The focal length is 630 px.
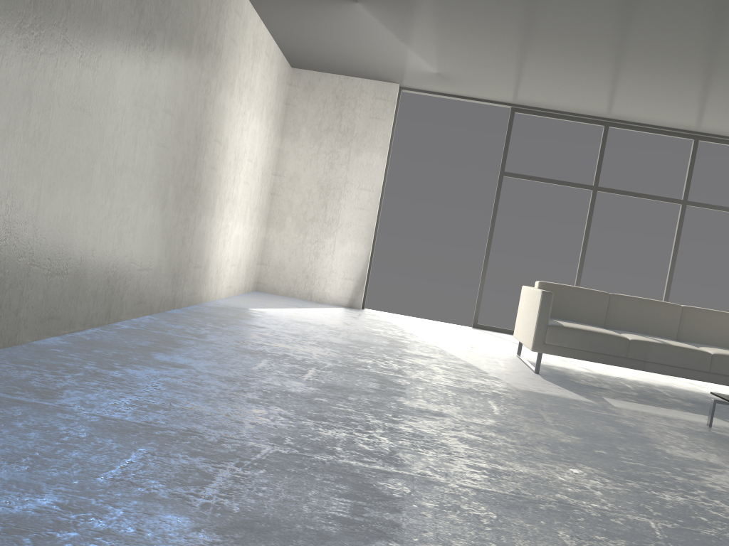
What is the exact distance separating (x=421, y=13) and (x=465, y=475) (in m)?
3.78

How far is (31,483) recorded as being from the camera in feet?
4.88

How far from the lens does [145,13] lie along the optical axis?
135 inches

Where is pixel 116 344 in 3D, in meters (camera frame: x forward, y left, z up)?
(3.14, 1.23, -0.36)

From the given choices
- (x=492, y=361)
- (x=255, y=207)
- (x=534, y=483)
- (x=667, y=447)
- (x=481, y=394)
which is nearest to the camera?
(x=534, y=483)

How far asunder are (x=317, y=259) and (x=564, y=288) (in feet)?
9.44

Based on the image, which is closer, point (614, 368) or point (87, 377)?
point (87, 377)

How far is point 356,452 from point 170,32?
2860 mm

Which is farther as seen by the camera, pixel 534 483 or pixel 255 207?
pixel 255 207

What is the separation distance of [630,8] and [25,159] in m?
3.68

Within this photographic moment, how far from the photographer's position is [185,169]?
4376 mm

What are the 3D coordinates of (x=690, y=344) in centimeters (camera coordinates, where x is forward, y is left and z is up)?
(479, -248, -54)

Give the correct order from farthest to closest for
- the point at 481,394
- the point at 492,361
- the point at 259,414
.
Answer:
the point at 492,361, the point at 481,394, the point at 259,414

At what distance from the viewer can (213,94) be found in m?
4.68

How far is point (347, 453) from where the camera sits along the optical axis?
209cm

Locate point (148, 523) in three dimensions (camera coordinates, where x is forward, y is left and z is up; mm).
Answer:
(1392, 476, -553)

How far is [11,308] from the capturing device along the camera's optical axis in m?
2.69

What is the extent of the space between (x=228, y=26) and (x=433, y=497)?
403cm

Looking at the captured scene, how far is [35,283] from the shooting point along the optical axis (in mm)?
2831

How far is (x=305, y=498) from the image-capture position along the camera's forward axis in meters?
1.67

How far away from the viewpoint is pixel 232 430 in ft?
6.96

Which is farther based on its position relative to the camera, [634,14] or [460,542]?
[634,14]

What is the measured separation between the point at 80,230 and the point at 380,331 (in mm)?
2798
